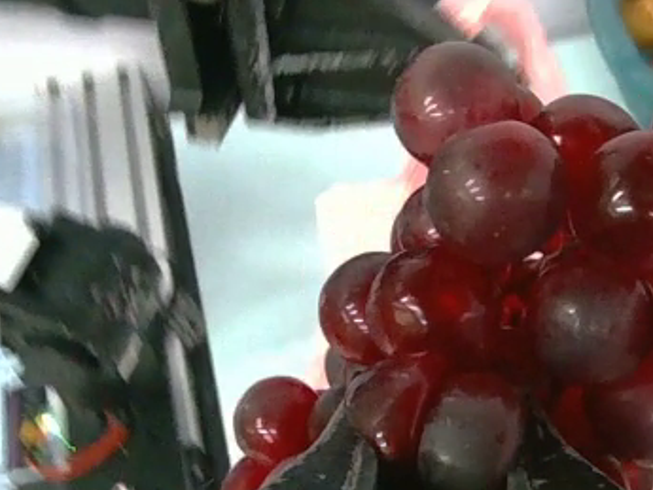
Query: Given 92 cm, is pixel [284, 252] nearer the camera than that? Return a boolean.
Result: true
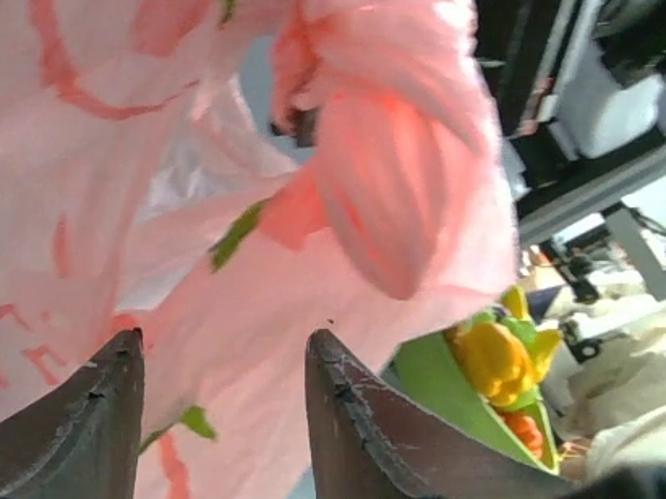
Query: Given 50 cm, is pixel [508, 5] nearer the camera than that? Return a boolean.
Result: true
